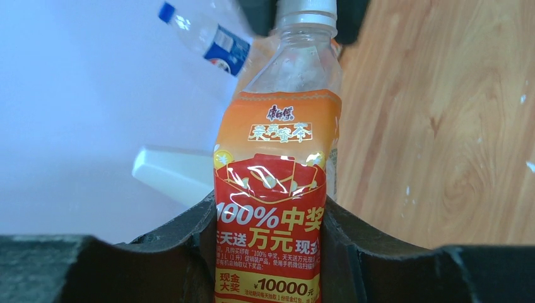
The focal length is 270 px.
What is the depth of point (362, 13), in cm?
14.2
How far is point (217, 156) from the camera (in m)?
0.104
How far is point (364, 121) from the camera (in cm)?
35.5
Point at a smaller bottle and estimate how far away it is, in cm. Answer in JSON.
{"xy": [207, 38], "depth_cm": 49.7}
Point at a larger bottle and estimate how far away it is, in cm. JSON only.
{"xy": [277, 138], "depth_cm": 9.8}
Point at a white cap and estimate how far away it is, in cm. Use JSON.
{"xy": [301, 12], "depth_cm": 12.1}
